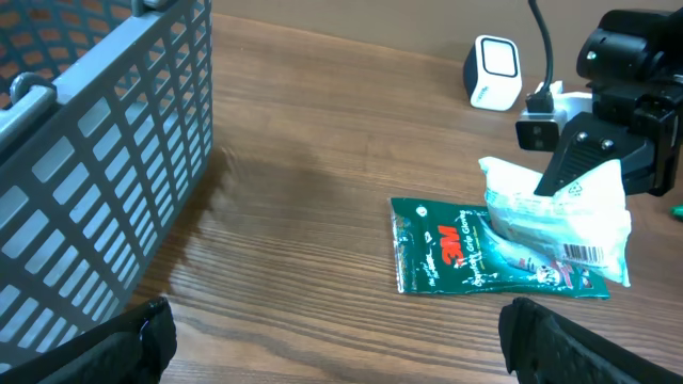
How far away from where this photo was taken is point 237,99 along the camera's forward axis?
0.57 m

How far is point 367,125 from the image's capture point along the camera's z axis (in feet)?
1.94

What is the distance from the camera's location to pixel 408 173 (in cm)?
54.2

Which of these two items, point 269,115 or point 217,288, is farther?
point 269,115

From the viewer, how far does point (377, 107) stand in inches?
24.51

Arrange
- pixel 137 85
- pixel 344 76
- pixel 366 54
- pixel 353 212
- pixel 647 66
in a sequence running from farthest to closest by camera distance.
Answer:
pixel 366 54, pixel 344 76, pixel 353 212, pixel 647 66, pixel 137 85

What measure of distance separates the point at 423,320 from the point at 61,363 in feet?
1.31

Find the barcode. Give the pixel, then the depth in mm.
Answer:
[583, 254], 250 mm

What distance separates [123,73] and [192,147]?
18.0 centimetres

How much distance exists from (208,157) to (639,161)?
0.45 meters

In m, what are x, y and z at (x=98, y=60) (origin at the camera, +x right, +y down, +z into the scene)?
(-0.148, -0.081, 0.208)

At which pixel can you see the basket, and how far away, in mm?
[107, 149], 237 mm

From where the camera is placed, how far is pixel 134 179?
0.29 meters

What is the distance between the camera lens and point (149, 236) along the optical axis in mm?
359

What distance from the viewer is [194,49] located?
32.2cm

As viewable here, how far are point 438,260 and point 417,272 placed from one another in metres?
0.03

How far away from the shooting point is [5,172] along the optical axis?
16.4 cm

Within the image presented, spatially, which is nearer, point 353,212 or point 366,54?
point 353,212

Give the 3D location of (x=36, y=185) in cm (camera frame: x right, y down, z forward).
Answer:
(-16.5, -0.4, 18.5)
